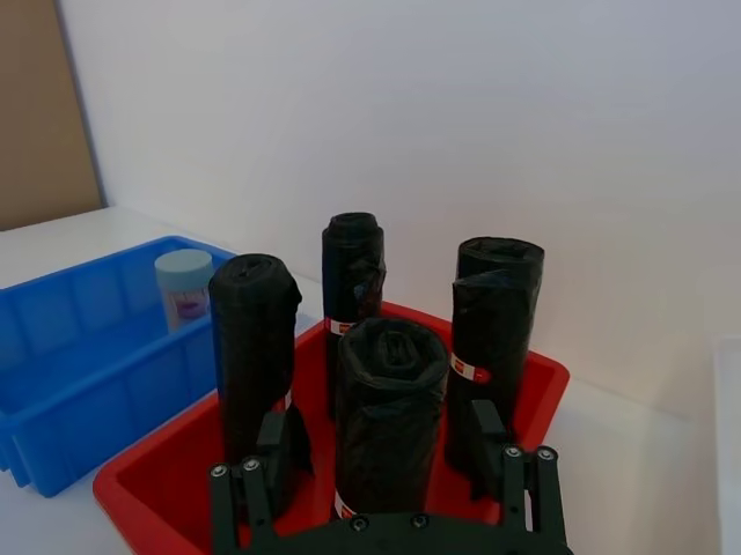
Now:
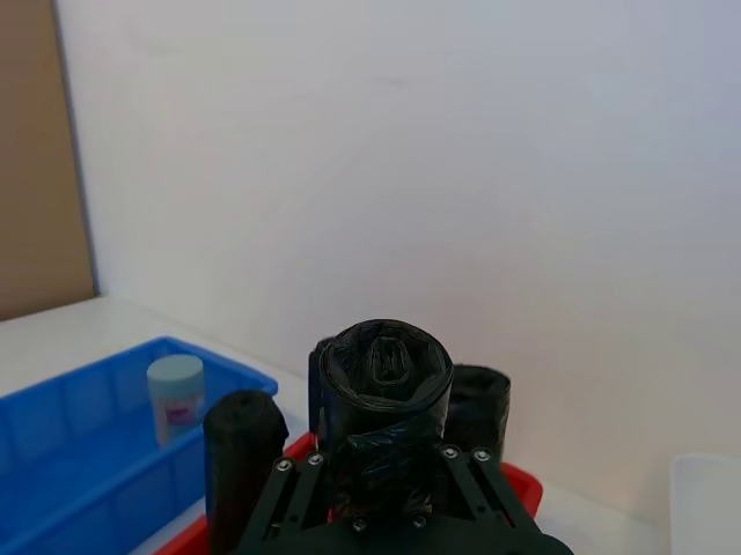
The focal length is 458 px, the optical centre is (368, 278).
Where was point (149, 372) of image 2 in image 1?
[157, 264]
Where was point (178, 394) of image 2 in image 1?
[188, 287]
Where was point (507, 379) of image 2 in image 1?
[541, 250]
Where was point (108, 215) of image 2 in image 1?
[107, 118]
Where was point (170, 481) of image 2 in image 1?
[183, 367]
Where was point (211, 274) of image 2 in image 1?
[218, 176]
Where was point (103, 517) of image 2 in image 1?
[116, 396]
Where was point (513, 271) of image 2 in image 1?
[545, 151]
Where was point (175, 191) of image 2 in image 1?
[175, 85]
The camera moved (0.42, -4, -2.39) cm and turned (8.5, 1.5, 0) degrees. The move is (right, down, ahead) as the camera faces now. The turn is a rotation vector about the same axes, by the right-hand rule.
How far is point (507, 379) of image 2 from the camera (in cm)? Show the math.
Same point in image 1: (541, 250)
Lens distortion: small
With the camera's turn undone = (541, 250) rotated by (-8.5, -1.5, 0) degrees = (528, 318)
Disparity in y = 318 - 379 = -61 px
Pixels from centre = 318 - 278 = 40 px
Depth = (focal length × move down - pixels from centre × move ahead) / disparity = (458 × (-4) - 40 × (-2.39)) / (-61) = (-1832 - (-95.6)) / (-61) = -1736.4 / (-61) = 28.5 cm
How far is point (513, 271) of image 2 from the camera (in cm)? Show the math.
Same point in image 1: (545, 151)
Lens distortion: small
With the camera's turn undone = (545, 151) rotated by (-8.5, -1.5, 0) degrees = (526, 223)
Disparity in y = 223 - 271 = -48 px
Pixels from centre = 223 - 278 = -55 px
Depth = (focal length × move down - pixels from centre × move ahead) / disparity = (458 × (-4) - (-55) × (-2.39)) / (-48) = (-1832 - 131.45) / (-48) = -1963.45 / (-48) = 40.9 cm
